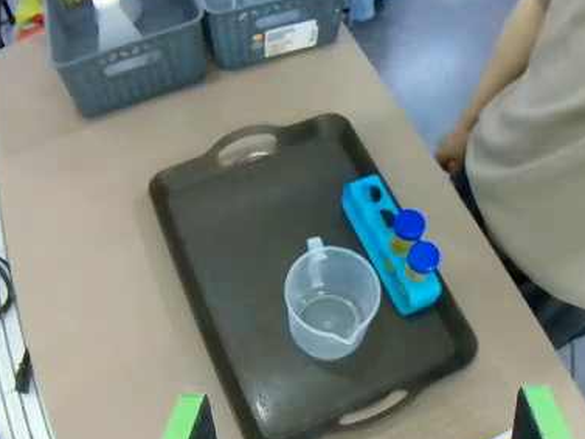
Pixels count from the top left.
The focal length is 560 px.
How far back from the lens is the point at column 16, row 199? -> Roughly 75.0cm.
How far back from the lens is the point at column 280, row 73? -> Roughly 85.1cm.
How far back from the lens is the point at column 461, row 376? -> Roughly 62.1cm.
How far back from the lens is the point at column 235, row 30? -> Roughly 77.7cm.
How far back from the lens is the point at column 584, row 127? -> Roughly 55.4cm.
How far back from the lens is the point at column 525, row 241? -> Roughly 71.1cm.
